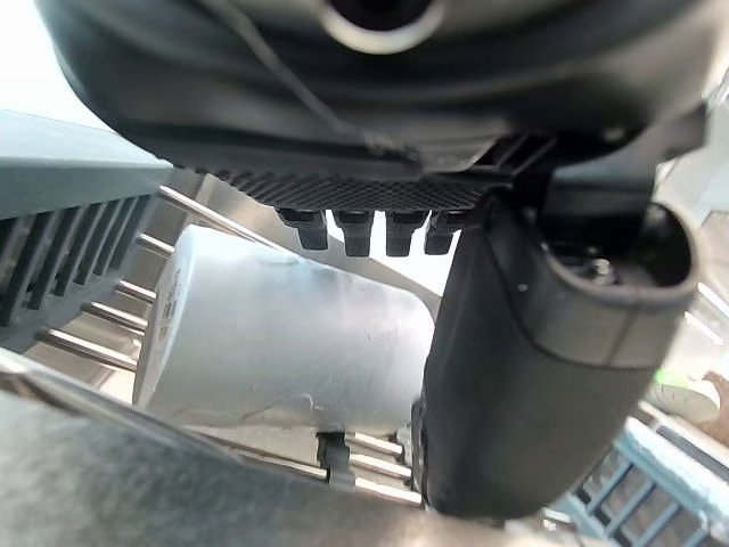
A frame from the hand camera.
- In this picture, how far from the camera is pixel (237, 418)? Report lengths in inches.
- 4 inches
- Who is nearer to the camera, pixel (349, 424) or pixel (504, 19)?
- pixel (504, 19)
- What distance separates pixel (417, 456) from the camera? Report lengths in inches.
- 4 inches
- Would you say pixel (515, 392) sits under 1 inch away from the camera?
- no
